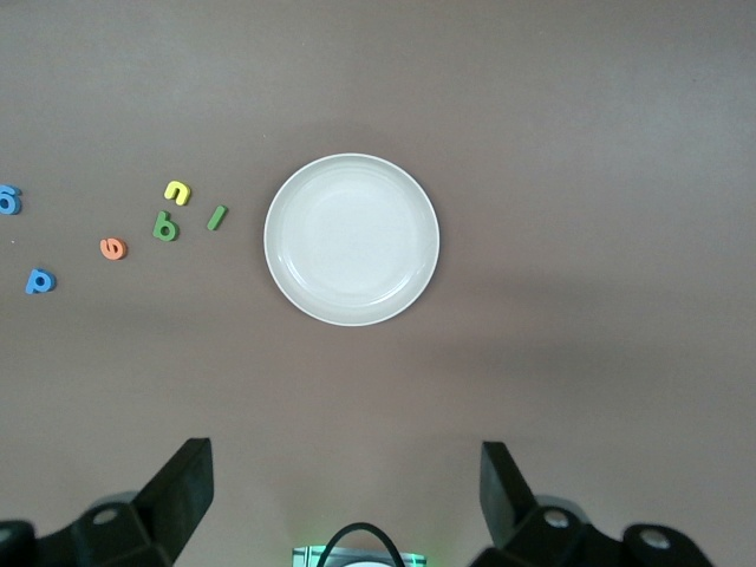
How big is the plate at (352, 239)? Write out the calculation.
Physical size ≈ 19.8 cm
Edge pixels: (265, 239), (438, 239)
Size in the image = 438 - 265 = 173 px
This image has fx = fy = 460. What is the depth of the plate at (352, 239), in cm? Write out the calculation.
Depth = focal length × physical size / size in the image = 460 × 19.8 / 173 = 52.6 cm
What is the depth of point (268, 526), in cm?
64.5
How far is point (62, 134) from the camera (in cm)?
50.9
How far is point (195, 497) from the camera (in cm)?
13.7
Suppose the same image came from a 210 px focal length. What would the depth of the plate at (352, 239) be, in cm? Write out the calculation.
Depth = focal length × physical size / size in the image = 210 × 19.8 / 173 = 24.0 cm
